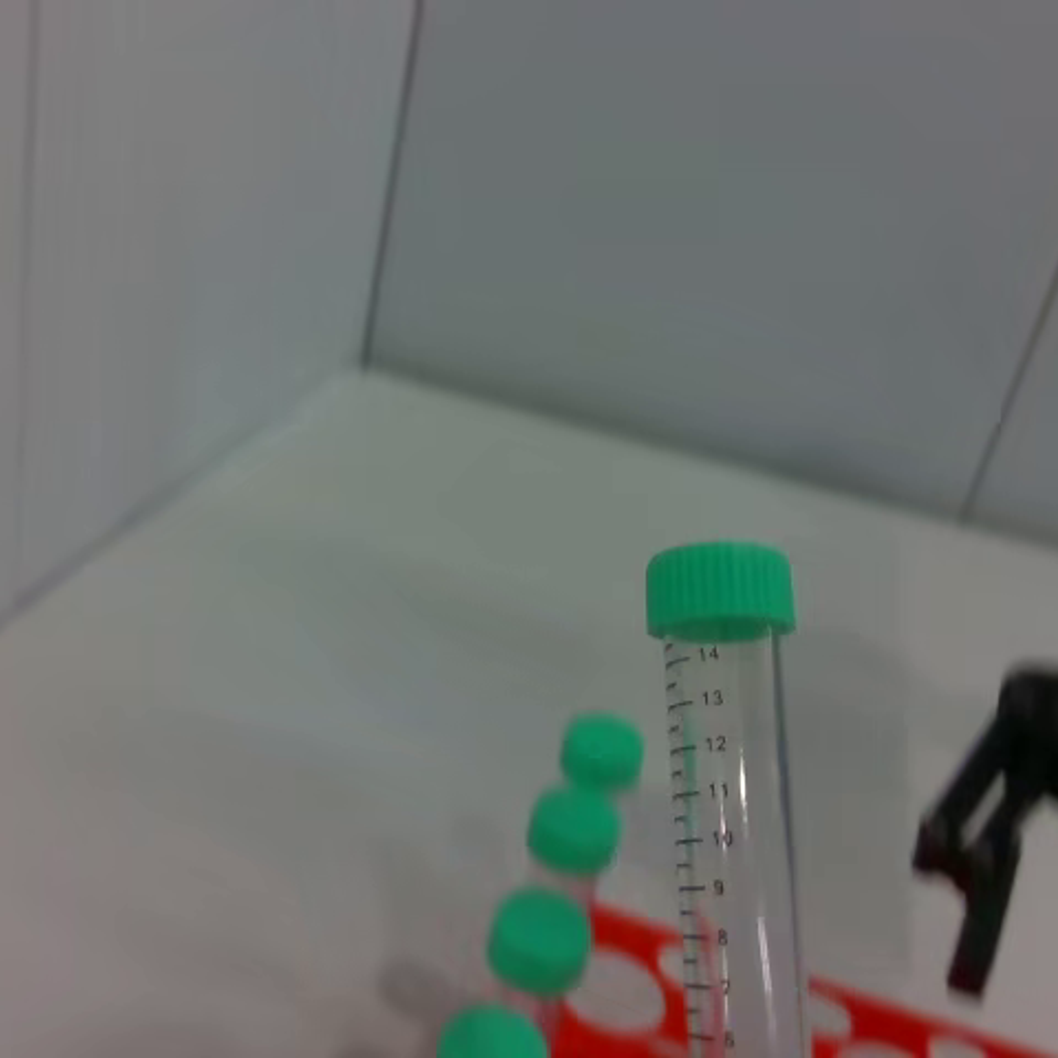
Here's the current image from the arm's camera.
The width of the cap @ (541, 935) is 20 millimetres.
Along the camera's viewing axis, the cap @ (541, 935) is 275 millimetres out.
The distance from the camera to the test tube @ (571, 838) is 305 millimetres.
